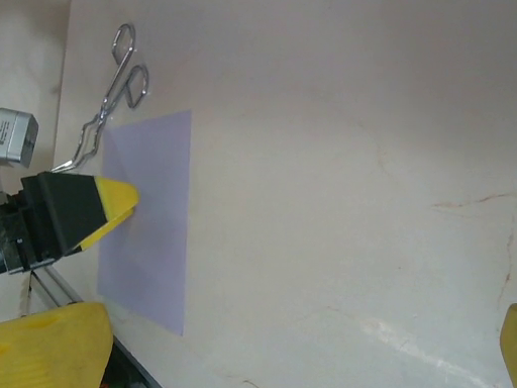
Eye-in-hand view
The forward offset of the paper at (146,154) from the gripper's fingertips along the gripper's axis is 30.2 centimeters.
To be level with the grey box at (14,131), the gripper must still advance 22.8 centimeters.
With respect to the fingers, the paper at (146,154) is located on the left.
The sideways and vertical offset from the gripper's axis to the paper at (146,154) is 16.1 centimeters left and 8.4 centimeters down.
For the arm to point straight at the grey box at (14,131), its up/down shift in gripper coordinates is 3.3 centimeters down.
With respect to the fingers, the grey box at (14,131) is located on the left.
